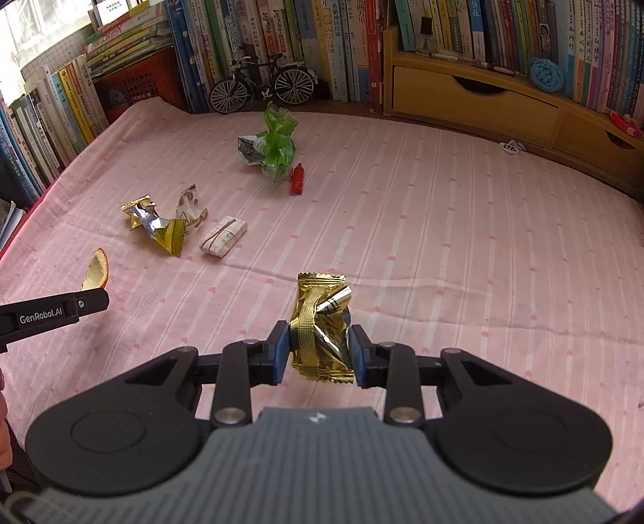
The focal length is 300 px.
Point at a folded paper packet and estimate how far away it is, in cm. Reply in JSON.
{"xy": [223, 240], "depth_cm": 26.3}
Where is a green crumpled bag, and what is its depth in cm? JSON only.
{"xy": [276, 145], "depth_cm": 28.3}
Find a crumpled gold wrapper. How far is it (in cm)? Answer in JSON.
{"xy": [322, 327], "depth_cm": 14.3}
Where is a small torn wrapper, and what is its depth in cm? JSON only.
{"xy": [189, 204], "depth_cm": 28.5}
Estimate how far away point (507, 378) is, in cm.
6.4
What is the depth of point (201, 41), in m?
0.38
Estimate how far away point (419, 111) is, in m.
0.37
